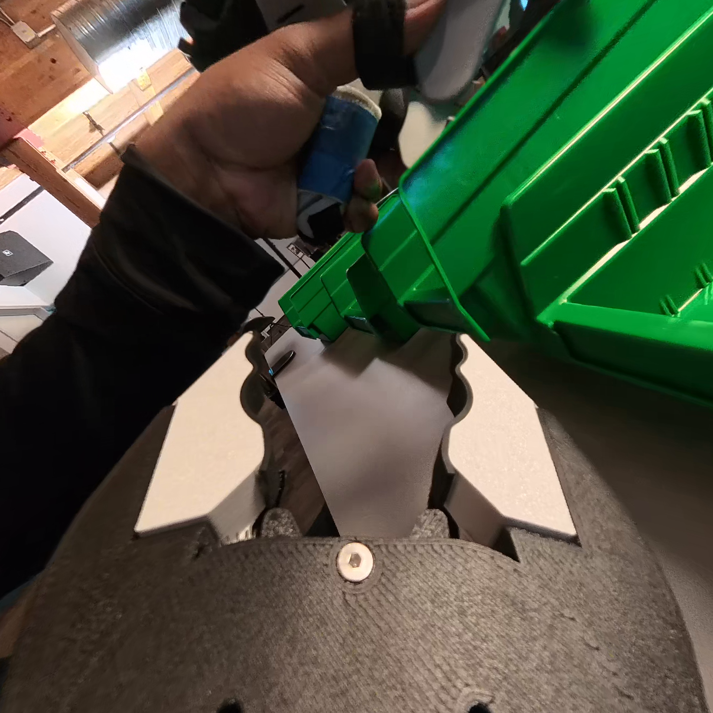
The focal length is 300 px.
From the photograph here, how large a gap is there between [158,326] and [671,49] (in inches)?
10.25

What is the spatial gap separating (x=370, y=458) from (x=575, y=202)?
7.63 inches

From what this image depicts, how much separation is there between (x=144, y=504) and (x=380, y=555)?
0.05m

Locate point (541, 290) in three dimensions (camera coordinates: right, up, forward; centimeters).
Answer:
(8.1, 2.9, 13.2)

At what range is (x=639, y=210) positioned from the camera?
0.13 meters

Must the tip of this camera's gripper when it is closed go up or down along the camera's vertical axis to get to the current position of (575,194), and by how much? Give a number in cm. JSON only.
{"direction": "up", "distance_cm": 5.1}

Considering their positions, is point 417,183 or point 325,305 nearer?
point 417,183

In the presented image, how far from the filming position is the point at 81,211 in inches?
94.57

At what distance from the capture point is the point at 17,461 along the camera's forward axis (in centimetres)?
17.2

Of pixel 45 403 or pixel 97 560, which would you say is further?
pixel 45 403

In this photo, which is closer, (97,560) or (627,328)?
(97,560)

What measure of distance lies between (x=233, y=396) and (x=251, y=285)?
11.0 centimetres

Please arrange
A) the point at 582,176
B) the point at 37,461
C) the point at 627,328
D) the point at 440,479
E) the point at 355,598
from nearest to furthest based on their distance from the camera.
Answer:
1. the point at 355,598
2. the point at 440,479
3. the point at 627,328
4. the point at 582,176
5. the point at 37,461

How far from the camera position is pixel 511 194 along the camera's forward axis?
0.12 m

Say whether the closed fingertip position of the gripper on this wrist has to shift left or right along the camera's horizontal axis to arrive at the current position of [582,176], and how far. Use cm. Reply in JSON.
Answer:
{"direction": "right", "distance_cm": 9.3}

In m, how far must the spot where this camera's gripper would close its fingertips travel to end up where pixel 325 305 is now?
0.32

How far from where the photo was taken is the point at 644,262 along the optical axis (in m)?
0.13

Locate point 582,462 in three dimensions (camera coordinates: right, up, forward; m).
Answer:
(0.055, -0.026, 0.073)

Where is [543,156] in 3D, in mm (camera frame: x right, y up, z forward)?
(76, 82, 122)

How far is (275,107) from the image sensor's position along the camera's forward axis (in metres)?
0.14

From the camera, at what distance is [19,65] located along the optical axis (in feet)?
7.03

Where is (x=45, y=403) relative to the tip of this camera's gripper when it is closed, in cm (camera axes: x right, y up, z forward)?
(-17.9, -4.2, 2.0)

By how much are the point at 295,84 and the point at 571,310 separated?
15.8cm

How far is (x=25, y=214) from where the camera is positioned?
128.28 inches

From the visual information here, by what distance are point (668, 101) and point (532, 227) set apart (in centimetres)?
7.3

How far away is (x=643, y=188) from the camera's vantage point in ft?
0.42

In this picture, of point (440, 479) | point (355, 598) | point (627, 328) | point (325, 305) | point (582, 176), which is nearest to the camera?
point (355, 598)
